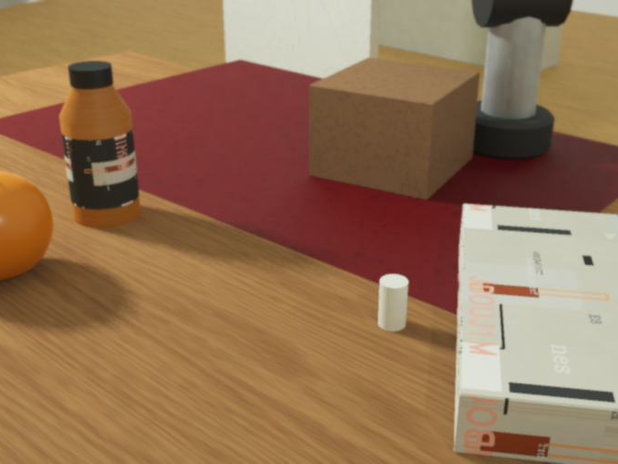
Between the box at 393,125 and the cap at 393,302, the lens is nearest to the cap.
Between the point at 253,133 and the point at 17,246, the lens is nearest to the point at 17,246.
Between the point at 561,181 and the point at 5,271, the lens is nearest to the point at 5,271.
Between the point at 530,98 and the point at 407,273, the lens is nearest to the point at 407,273.
Between the bottle at 98,148 and the point at 1,193, the lens is nearest to the point at 1,193.
distance from the cap at 393,302 to the bottle at 98,148 is roughly 25.0 centimeters
